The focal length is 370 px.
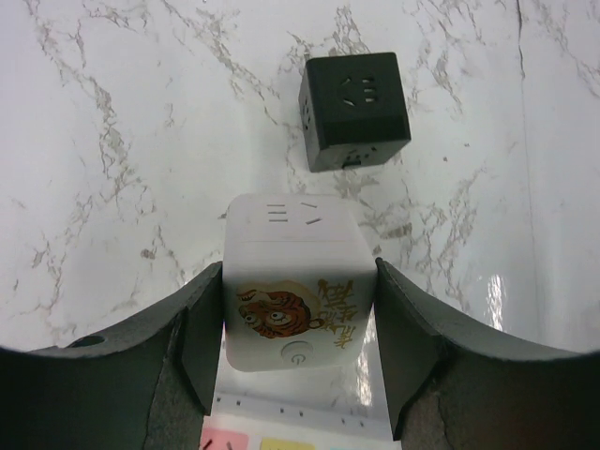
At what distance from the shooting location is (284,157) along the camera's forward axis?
0.903ft

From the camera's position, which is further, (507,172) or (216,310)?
(507,172)

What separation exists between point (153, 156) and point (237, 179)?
0.06 m

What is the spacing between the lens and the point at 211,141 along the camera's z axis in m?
0.27

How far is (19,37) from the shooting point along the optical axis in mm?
263

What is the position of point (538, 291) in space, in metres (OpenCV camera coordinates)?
(0.183, 0.051, 0.286)

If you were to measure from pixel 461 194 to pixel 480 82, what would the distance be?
0.10 m

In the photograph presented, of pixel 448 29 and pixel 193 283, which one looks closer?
pixel 193 283

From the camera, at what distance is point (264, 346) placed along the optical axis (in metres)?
0.14

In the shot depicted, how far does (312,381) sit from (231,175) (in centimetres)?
15.9

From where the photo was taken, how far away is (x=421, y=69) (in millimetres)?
296

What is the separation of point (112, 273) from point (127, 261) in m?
0.01

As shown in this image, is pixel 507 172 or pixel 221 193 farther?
pixel 507 172

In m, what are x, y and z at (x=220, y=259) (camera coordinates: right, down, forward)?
(-0.060, 0.023, 0.262)

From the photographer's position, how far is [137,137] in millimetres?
265

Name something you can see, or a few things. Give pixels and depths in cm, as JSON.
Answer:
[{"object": "black cube adapter", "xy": [354, 108], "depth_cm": 22.4}, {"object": "white cube plug", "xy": [295, 300], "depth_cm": 13.0}]

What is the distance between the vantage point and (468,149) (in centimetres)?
29.3

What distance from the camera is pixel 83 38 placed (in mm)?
268
